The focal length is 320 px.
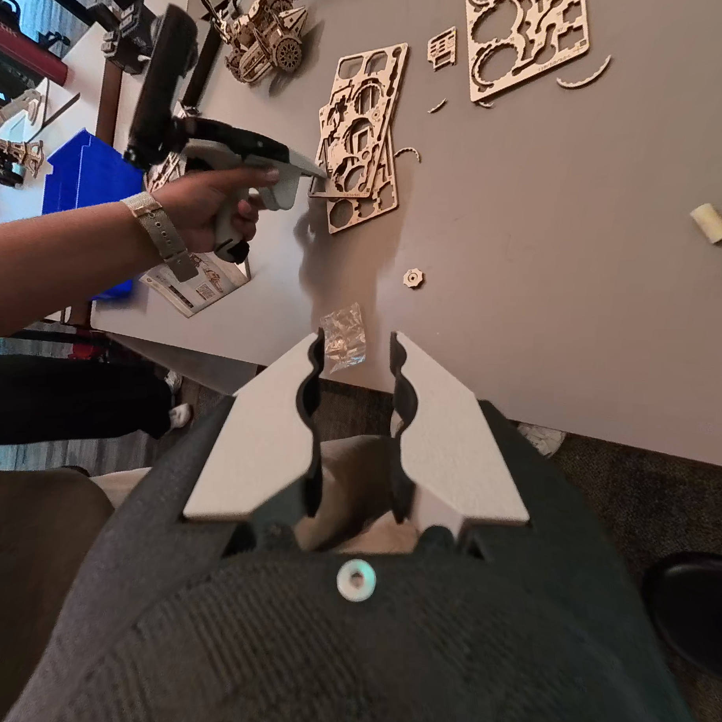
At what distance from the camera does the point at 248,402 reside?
0.298 feet

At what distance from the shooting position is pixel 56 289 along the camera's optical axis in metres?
0.27

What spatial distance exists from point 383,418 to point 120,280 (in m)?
0.93

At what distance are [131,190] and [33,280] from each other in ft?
1.70

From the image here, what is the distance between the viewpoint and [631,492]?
0.76 m

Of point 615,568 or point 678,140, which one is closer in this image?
point 615,568

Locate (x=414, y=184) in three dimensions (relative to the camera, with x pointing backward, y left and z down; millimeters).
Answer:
(-332, -55, -184)

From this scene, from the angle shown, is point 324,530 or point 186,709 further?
point 324,530

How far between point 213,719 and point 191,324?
57.7cm

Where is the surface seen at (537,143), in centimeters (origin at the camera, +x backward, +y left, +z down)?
(-27.4, -15.1, -18.7)

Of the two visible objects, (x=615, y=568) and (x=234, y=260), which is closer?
(x=615, y=568)

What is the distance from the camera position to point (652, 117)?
9.23 inches

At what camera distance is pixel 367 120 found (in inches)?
14.56

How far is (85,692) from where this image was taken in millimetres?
39

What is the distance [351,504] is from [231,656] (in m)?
0.44

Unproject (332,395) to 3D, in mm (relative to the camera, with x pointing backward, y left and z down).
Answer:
(-1262, 115, 136)

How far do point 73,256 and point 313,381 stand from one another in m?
0.30

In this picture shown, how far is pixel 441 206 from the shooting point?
0.32m

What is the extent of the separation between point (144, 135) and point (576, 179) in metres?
0.36

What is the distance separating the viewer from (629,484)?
76.7 cm

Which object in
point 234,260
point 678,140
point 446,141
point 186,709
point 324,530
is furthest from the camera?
point 324,530

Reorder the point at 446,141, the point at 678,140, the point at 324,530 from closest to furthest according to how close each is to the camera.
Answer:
the point at 678,140, the point at 446,141, the point at 324,530

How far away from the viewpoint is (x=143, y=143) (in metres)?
0.27
